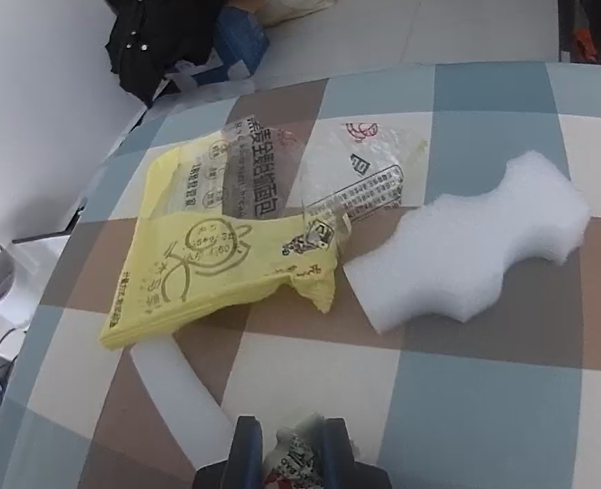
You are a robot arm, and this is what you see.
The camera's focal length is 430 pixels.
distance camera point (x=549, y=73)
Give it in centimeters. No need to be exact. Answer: 19 cm
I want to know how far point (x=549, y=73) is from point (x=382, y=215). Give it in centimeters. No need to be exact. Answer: 13 cm
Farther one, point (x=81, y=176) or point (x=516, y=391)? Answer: Point (x=81, y=176)
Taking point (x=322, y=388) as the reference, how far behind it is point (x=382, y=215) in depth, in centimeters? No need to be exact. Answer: 3 cm
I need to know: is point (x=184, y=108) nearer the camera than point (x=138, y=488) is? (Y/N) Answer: N
